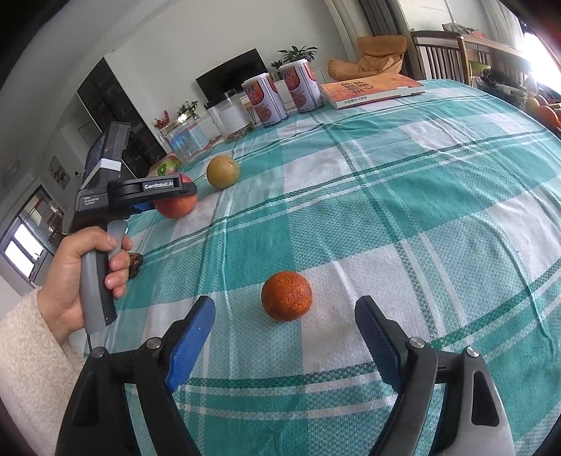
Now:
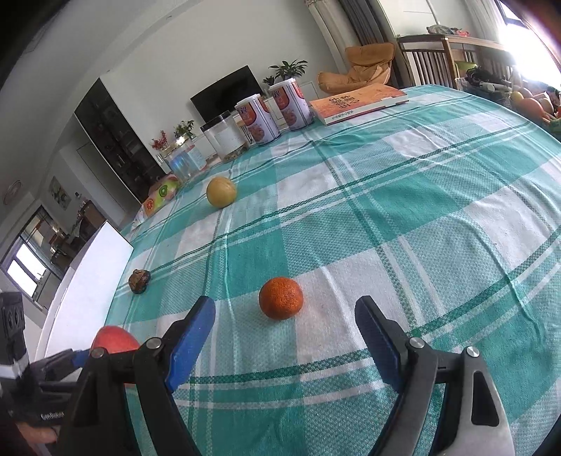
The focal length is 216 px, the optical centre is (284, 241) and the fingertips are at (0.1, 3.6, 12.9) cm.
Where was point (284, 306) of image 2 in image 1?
[291, 307]
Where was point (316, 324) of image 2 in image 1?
[325, 328]
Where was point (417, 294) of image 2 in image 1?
[438, 301]
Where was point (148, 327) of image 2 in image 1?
[138, 315]
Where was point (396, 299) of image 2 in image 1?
[416, 305]
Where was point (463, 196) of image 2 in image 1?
[486, 196]
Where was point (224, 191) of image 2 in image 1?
[226, 170]
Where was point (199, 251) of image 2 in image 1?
[195, 235]
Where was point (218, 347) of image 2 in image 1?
[213, 346]
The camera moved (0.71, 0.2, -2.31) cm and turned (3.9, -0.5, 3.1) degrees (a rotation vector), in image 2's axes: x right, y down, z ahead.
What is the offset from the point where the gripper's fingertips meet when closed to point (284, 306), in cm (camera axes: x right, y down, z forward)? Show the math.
Same point in image 1: (291, 307)
Lens distortion: small
Corrected for the turn = (291, 307) rotated by (-3.9, 0.5, -3.1) degrees = (297, 323)
Shift in y = 323 - 306 = 17 px
Pixels from centre = 323 - 241 = 82 px
Depth = (focal length * move down - pixels from centre * move ahead) / shift = (216 * 0.2 - 82 * (-2.31)) / 17 = (43.2 - (-189.42)) / 17 = 232.62 / 17 = 13.7 cm
Right of the camera: about 0.0 cm
Down from the camera: about 4.3 cm
Offset = (right, down, depth) - fingertips = (0.0, 4.3, 13.7) - (0.1, 3.6, 12.9) = (-0.1, 0.7, 0.8) cm
If I closed now, would that point be between the fingertips? maybe
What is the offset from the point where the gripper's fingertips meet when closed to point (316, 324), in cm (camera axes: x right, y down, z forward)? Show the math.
Same point in image 1: (325, 328)
Lens distortion: small
Corrected for the turn = (325, 328) rotated by (-3.9, 0.5, -3.1) degrees = (333, 343)
Shift in y = 343 - 324 = 19 px
Pixels from centre = 343 - 241 = 102 px
Depth = (focal length * move down - pixels from centre * move ahead) / shift = (216 * 0.2 - 102 * (-2.31)) / 19 = (43.2 - (-235.62)) / 19 = 278.82 / 19 = 14.7 cm
Right of the camera: about 2.3 cm
Down from the camera: about 6.1 cm
Offset = (right, down, depth) - fingertips = (2.3, 6.1, 14.7) - (0.1, 3.6, 12.9) = (2.2, 2.5, 1.8) cm
If I closed now, would that point be between the fingertips? no
